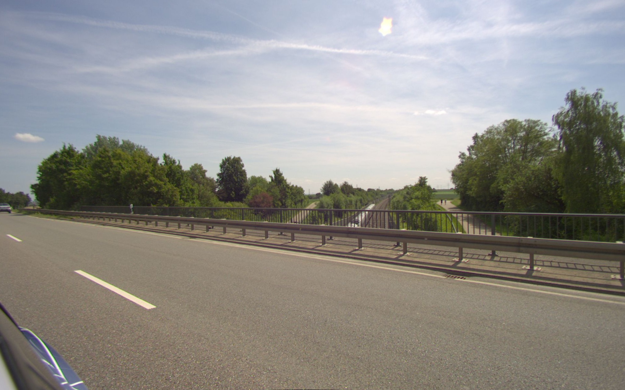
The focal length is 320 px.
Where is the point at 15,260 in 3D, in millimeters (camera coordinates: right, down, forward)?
(-7504, 1663, 8341)

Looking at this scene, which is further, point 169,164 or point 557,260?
point 169,164

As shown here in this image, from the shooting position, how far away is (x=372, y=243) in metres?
9.75

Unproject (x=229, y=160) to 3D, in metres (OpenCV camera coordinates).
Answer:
(-17.91, -7.42, 74.67)

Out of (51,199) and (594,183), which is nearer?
(594,183)

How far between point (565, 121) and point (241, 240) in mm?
32098

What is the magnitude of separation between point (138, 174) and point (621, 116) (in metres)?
43.0

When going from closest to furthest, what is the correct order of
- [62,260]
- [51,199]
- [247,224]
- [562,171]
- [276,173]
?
1. [62,260]
2. [247,224]
3. [562,171]
4. [51,199]
5. [276,173]

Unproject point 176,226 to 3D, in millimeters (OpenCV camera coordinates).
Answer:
(-7275, 1737, 18043)

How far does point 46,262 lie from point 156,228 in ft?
31.2

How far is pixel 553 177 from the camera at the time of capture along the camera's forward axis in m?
35.1

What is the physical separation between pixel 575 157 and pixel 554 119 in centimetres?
571

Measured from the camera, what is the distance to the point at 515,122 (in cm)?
5715

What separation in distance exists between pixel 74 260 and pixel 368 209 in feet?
26.3

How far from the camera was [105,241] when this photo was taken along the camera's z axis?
12.3m

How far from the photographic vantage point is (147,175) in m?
29.5

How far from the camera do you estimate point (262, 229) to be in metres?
11.2

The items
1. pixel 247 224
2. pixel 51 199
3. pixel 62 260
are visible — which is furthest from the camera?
pixel 51 199

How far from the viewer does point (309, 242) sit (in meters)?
10.4

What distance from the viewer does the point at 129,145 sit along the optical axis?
46197mm

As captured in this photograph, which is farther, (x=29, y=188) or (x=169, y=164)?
(x=29, y=188)

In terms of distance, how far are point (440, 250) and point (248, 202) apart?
59.6 meters

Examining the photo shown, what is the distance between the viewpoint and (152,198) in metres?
29.9
